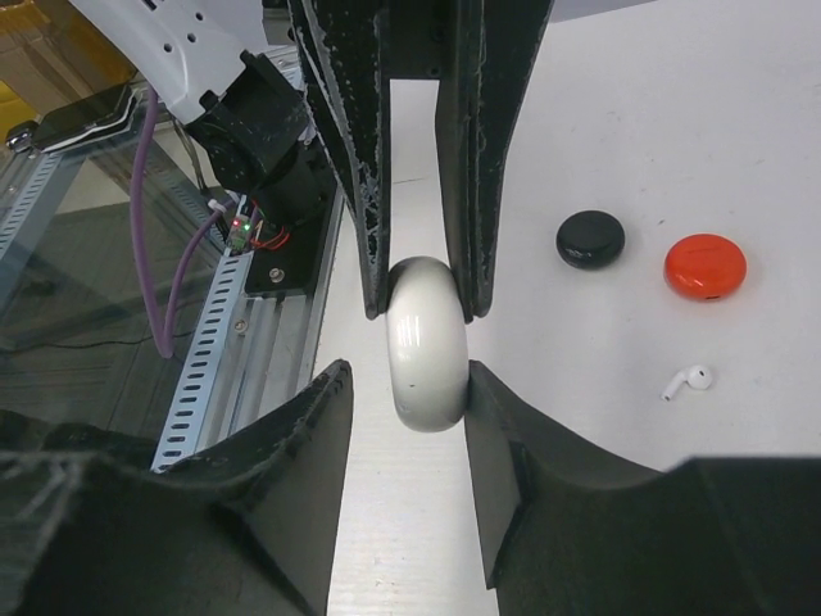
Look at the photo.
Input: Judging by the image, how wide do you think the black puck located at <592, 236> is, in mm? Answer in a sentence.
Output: From the image, the width of the black puck located at <592, 236> is estimated at 47 mm.
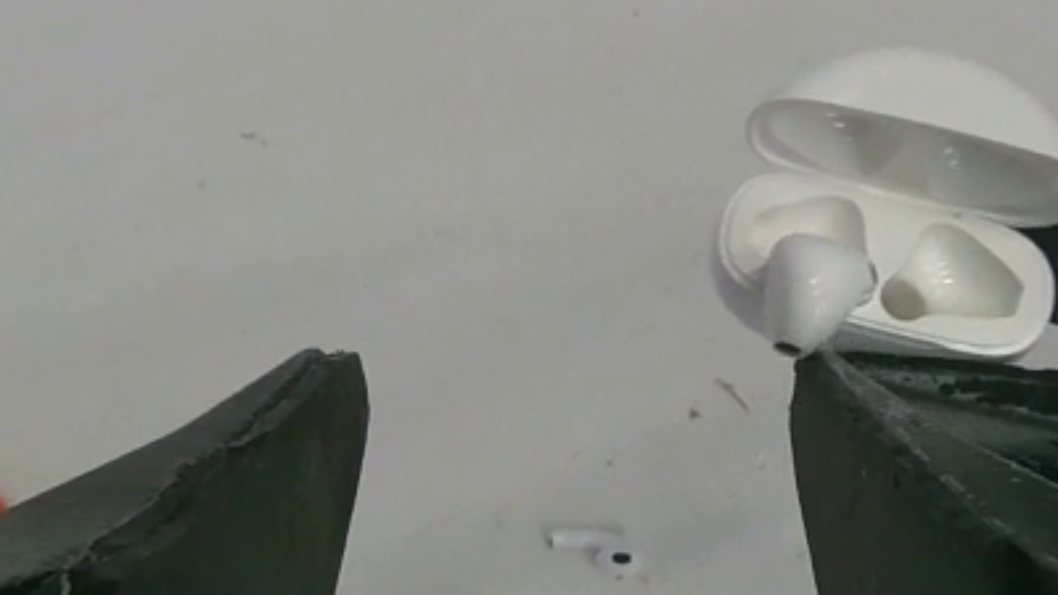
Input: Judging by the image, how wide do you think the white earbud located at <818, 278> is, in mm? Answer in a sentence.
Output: From the image, the width of the white earbud located at <818, 278> is estimated at 12 mm.
